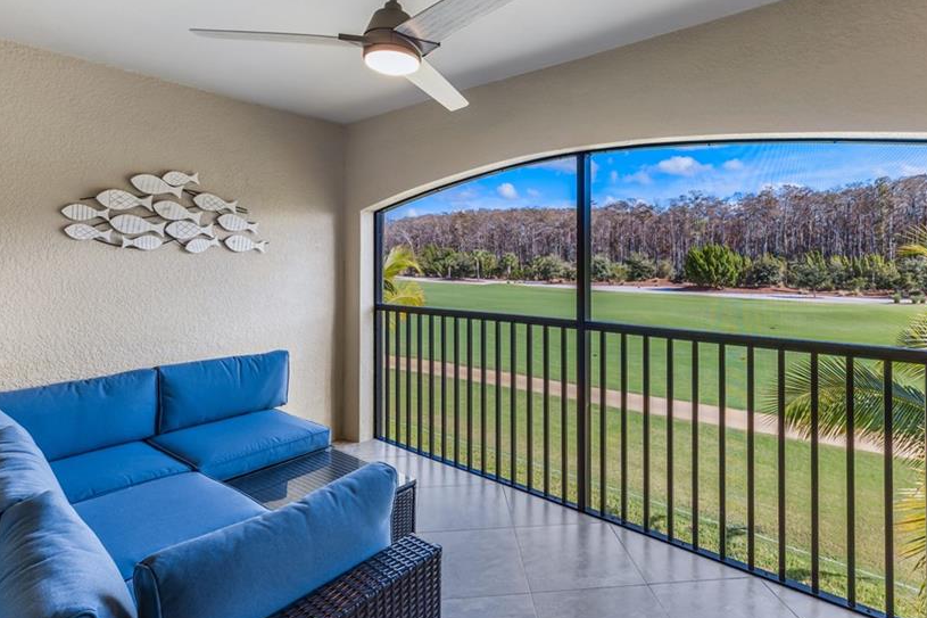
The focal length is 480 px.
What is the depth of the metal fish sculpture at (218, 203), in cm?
326.6
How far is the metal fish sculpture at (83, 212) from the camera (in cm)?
276.0
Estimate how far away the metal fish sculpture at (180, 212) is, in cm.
310.0
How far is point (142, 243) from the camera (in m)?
2.996
